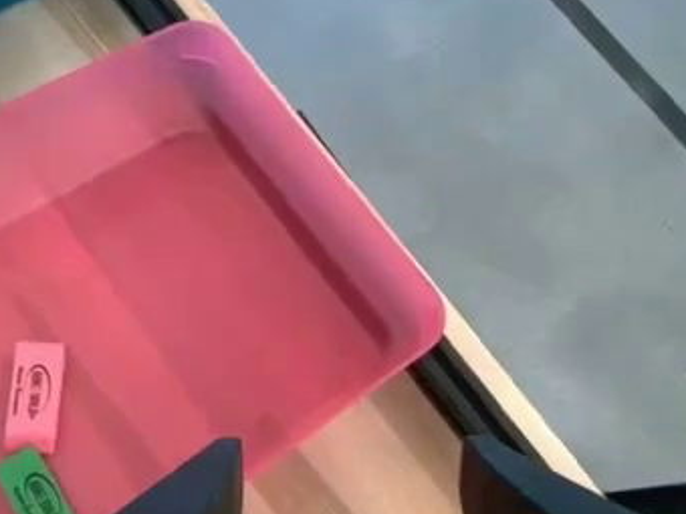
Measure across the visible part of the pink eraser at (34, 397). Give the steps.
Actual span ≈ 4.6 cm
Edges: (29, 444), (40, 344)
Span in the image = √((40 - 29)² + (444 - 344)²) = 101 px
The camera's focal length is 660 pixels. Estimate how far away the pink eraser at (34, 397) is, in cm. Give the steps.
Distance = focal length · actual span / span in the image = 660 · 4.6 / 101 = 30.1 cm
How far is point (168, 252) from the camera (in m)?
0.33
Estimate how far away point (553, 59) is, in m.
1.56
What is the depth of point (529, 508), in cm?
8.1
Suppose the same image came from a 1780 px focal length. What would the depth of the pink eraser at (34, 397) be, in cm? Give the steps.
Distance = focal length · actual span / span in the image = 1780 · 4.6 / 101 = 81.1 cm
